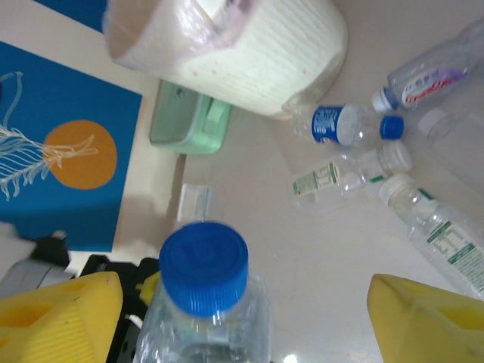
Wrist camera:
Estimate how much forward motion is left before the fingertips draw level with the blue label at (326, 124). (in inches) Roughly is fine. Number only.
13
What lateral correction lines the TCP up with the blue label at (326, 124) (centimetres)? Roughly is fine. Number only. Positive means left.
-11
